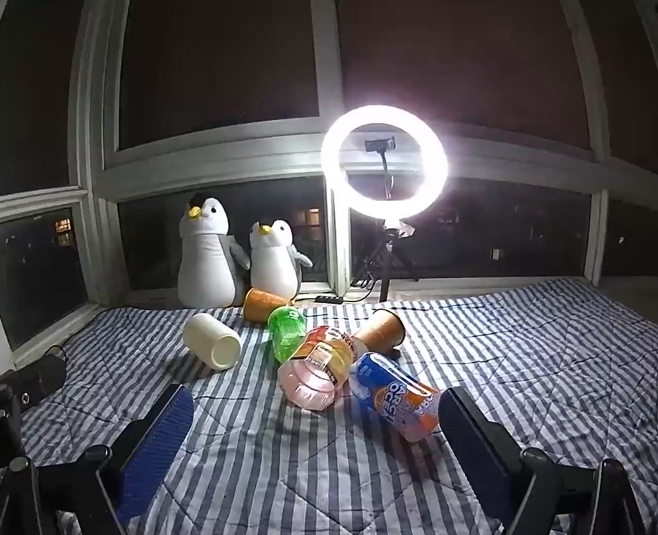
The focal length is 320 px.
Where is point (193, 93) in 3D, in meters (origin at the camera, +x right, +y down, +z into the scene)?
(-0.364, -0.492, 0.727)

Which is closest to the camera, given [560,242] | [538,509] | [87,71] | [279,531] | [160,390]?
[538,509]

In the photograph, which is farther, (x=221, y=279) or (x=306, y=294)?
(x=306, y=294)

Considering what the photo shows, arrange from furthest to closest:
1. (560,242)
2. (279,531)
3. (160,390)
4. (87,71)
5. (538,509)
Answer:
(560,242) > (87,71) > (160,390) > (279,531) > (538,509)

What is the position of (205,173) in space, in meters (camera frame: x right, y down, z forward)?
(-0.319, -0.253, 0.764)

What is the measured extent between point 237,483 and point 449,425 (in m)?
0.274

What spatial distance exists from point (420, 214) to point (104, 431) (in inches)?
33.93

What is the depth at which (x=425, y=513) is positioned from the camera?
0.735 ft

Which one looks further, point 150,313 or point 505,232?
point 505,232

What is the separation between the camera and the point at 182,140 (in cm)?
74.0

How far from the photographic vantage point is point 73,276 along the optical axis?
741 mm

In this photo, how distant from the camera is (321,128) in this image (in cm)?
74.0

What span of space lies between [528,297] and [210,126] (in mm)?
934

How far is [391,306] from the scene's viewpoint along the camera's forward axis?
0.712 meters

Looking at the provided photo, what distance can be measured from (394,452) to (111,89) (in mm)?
1129

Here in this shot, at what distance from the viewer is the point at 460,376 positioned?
0.443m

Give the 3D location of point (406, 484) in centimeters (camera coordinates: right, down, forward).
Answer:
(8.3, 21.9, 26.3)

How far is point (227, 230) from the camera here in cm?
76.7

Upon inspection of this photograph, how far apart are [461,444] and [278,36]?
93.4cm

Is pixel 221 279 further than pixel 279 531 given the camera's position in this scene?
Yes

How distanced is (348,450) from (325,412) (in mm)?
76

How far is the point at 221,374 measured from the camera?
1.576ft

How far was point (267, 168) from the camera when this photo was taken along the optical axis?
76.5 centimetres
